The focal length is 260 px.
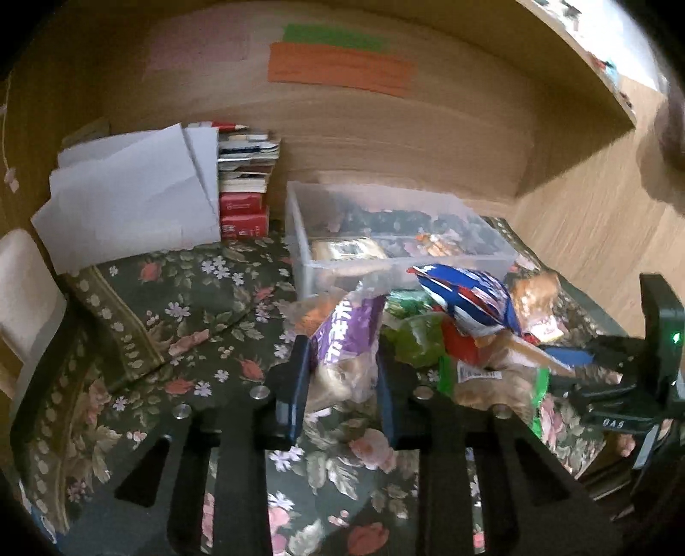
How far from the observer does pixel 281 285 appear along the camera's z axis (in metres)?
0.267

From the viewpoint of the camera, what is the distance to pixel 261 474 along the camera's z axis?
1.82 inches

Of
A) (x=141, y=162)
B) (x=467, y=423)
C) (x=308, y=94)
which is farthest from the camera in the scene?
(x=308, y=94)

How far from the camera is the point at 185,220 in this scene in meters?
0.247

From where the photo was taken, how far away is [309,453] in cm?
14.0

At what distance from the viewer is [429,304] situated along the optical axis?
218mm

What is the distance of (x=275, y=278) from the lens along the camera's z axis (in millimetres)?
267

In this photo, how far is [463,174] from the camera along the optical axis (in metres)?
0.428

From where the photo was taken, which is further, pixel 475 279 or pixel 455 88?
pixel 455 88

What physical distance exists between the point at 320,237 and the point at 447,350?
221 millimetres

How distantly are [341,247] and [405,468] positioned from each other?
0.206 m

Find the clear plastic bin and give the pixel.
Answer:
(300, 252)

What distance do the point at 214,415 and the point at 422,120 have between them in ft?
1.428

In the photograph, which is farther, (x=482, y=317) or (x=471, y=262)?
(x=471, y=262)

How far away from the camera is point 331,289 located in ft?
0.693

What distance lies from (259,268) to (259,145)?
0.433 ft

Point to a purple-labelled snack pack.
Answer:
(347,342)

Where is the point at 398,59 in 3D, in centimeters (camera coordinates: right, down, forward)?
(8.0, -30.9, 27.4)

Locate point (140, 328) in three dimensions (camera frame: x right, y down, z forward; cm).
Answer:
(-19.5, 5.0, 19.6)
